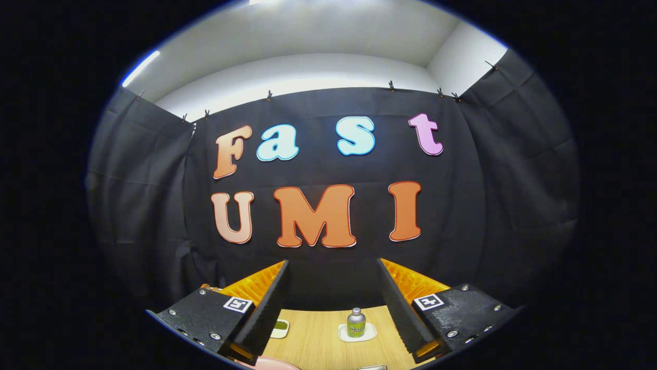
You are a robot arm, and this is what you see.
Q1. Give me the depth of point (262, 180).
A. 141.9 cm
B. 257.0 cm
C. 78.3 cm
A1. C

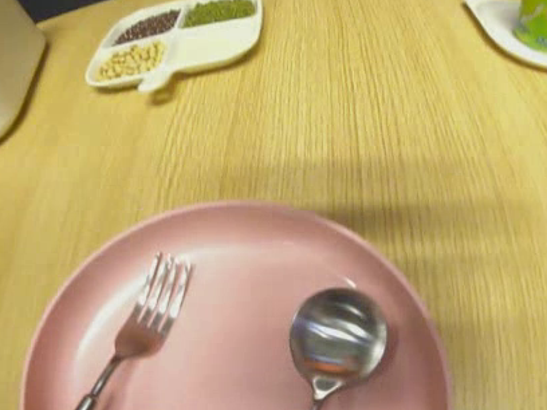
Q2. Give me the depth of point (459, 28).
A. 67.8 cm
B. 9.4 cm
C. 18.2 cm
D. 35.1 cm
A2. D

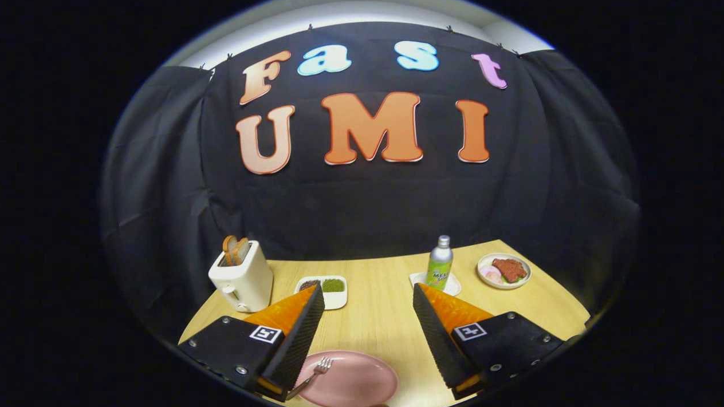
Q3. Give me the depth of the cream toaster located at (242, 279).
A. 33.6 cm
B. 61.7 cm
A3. A

